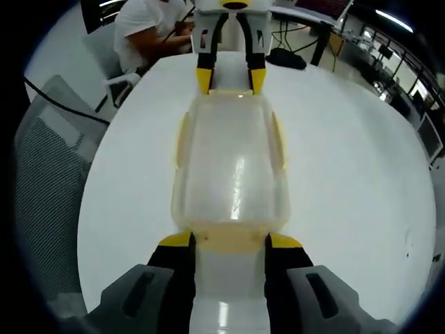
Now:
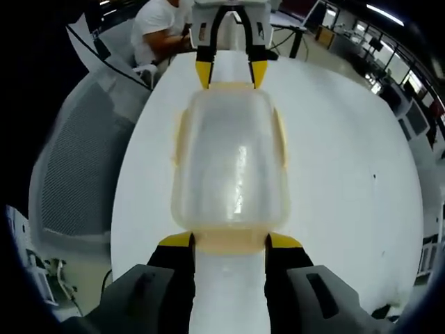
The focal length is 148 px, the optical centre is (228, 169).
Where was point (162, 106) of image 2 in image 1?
[111, 165]
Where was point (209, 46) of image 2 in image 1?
moved
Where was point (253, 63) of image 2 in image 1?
moved
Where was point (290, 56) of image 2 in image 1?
[312, 63]
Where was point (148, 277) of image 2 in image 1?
on the gripper
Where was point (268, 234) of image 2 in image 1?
on the gripper
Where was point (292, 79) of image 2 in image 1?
[333, 107]
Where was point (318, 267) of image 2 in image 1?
on the gripper
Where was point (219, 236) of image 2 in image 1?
moved
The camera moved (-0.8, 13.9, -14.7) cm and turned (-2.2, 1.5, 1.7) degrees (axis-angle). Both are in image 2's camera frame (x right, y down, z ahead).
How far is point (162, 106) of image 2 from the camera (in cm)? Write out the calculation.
Same point in image 1: (111, 165)
Lens distortion: too large to triangulate
Estimated depth ≈ 29.4 cm
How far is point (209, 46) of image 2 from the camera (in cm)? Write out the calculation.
Same point in image 1: it moved, so can't triangulate
Estimated depth ≈ 13.3 cm
